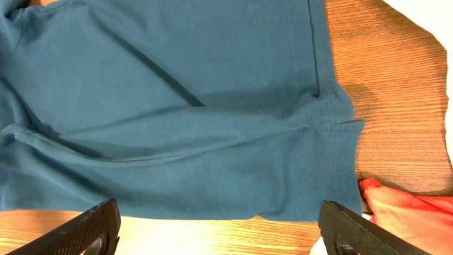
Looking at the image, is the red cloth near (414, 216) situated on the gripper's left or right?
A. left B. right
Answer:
B
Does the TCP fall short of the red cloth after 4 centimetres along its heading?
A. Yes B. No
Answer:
A
